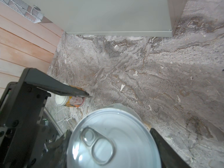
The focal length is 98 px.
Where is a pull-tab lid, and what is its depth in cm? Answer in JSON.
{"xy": [112, 138], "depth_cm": 8.1}
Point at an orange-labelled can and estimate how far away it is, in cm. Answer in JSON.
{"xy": [73, 101], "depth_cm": 30.4}
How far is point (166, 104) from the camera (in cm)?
19.4
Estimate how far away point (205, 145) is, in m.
0.15
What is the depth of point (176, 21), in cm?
21.0
